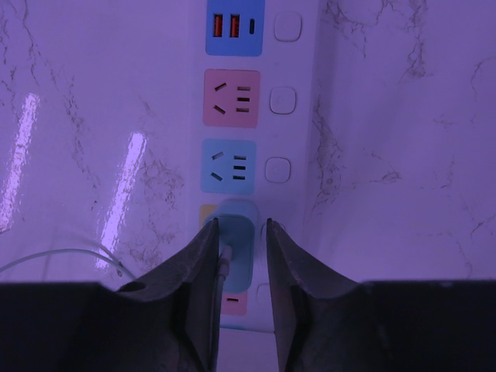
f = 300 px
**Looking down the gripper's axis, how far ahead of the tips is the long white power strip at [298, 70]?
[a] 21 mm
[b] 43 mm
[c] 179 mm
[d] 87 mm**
[d] 87 mm

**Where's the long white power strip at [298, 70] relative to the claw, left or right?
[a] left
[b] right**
[b] right

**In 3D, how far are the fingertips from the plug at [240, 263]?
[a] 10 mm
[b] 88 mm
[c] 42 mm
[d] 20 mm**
[d] 20 mm

